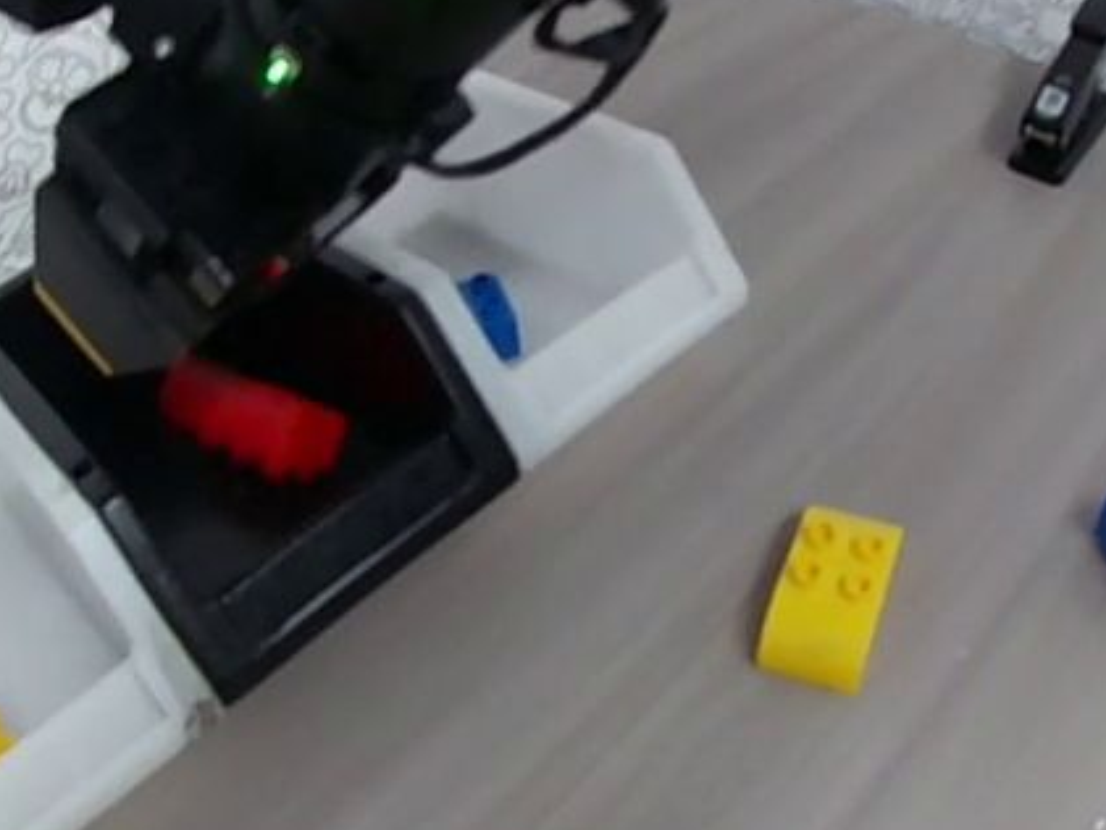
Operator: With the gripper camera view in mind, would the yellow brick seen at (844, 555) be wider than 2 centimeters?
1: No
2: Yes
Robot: 2
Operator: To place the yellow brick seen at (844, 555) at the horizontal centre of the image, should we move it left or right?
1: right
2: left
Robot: 2
